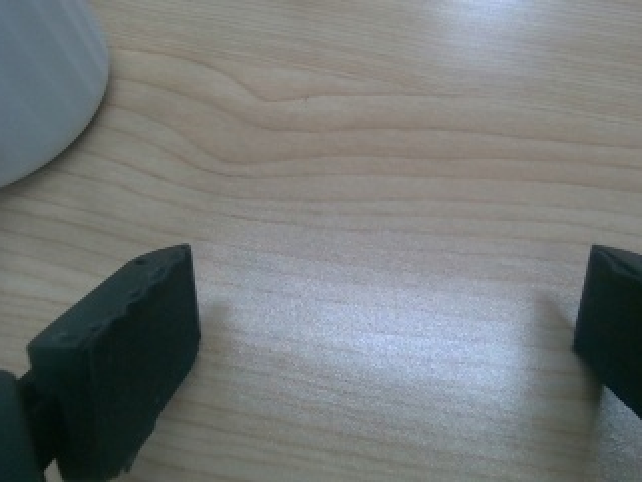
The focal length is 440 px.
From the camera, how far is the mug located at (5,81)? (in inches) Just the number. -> 4.1
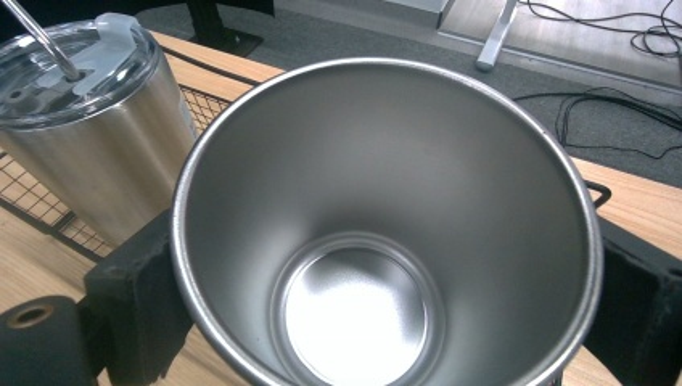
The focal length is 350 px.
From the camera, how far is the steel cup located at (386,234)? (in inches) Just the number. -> 4.5
